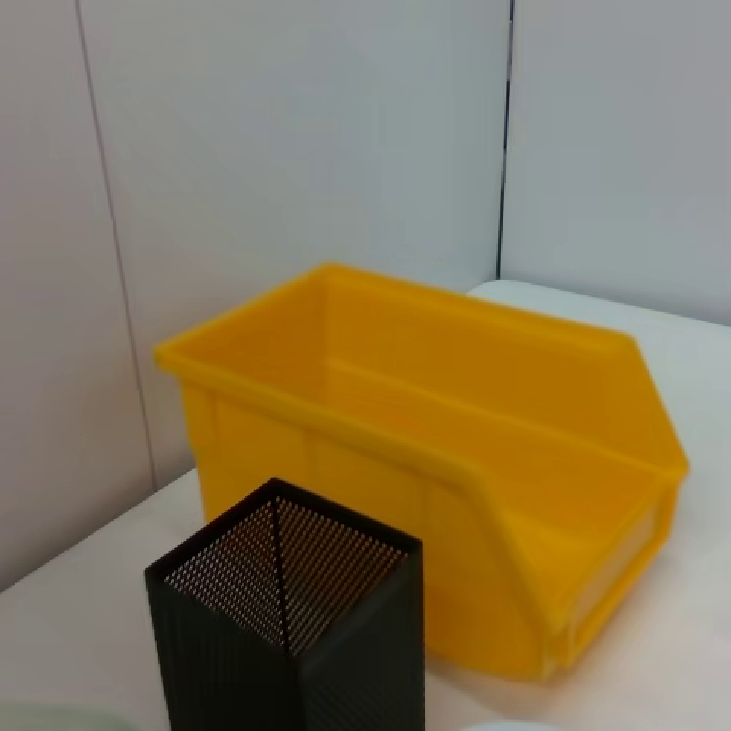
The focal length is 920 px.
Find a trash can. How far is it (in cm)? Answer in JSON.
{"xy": [430, 456], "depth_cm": 36.3}
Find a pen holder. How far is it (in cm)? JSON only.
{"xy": [288, 628], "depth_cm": 39.7}
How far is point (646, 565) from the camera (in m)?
0.436
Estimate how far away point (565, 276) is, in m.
0.797
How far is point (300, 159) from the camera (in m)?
0.592
